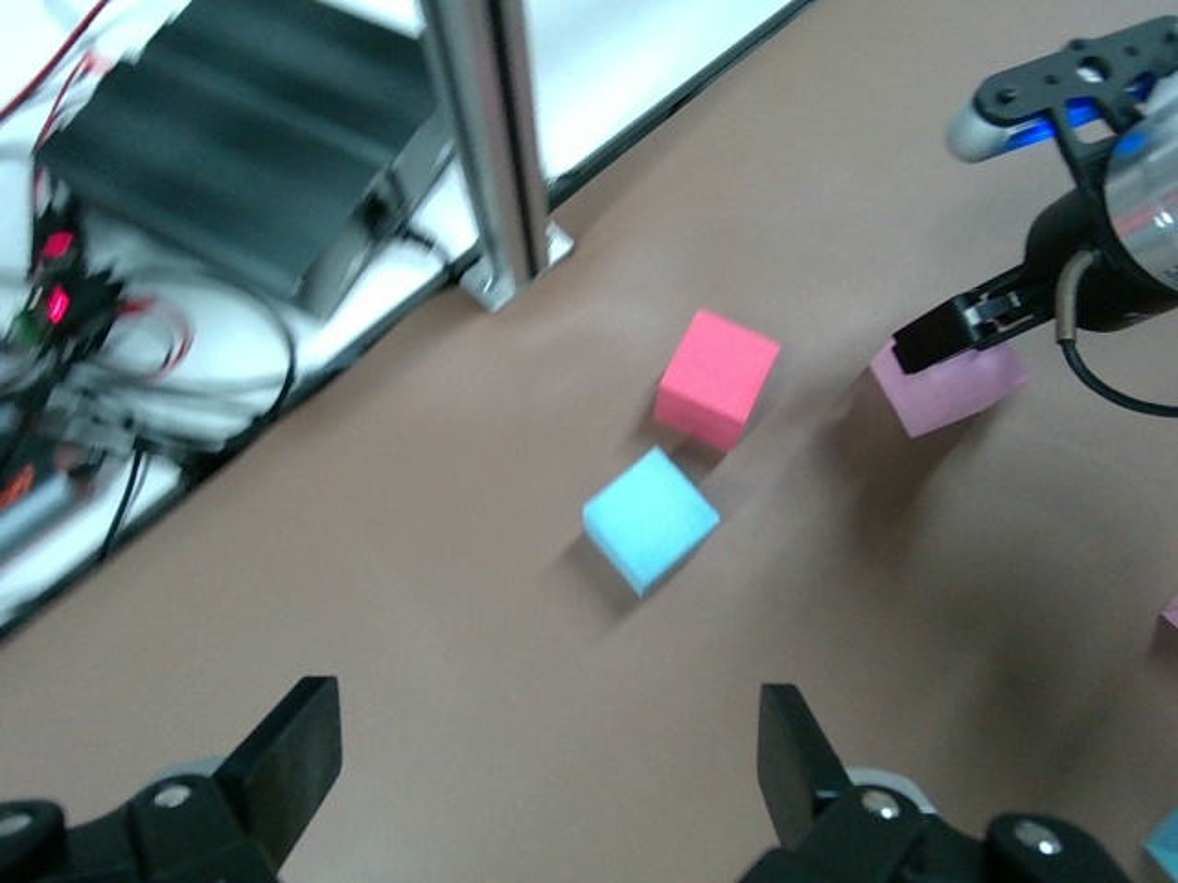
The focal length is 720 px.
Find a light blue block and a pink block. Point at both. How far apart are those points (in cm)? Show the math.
Light blue block: at (648, 519), depth ≈ 42.9 cm
Pink block: at (718, 372), depth ≈ 45.8 cm
Difference in the image plane ≈ 10.3 cm
Depth difference = 45.8 - 42.9 = 2.9 cm
Total distance = √(difference in the image plane² + depth difference²) = √(10.3² + 2.9²) = 10.7 cm
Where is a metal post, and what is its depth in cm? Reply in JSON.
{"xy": [475, 37], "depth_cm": 32.7}
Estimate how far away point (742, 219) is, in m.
0.564
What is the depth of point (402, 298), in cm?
55.6
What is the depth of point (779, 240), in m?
0.558
